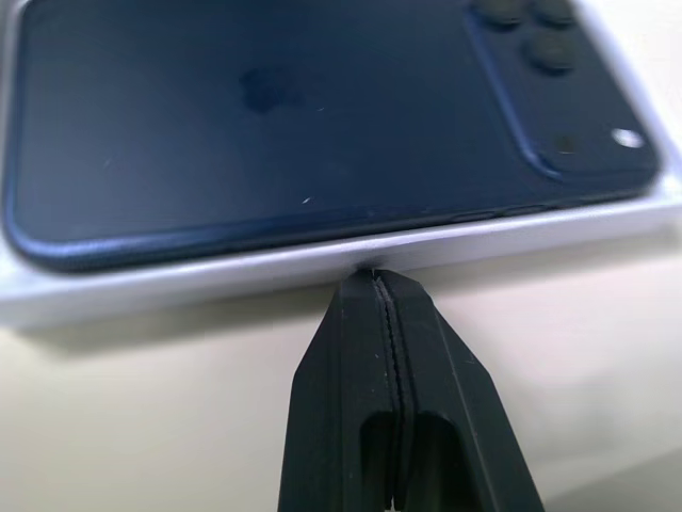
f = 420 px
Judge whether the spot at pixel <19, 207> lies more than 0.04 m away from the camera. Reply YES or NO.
YES
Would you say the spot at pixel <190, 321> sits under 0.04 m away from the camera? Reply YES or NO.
NO
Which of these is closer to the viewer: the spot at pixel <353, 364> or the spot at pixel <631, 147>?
The spot at pixel <353, 364>
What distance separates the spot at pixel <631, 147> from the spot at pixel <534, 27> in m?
0.043 m
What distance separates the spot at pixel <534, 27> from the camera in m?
0.118 m
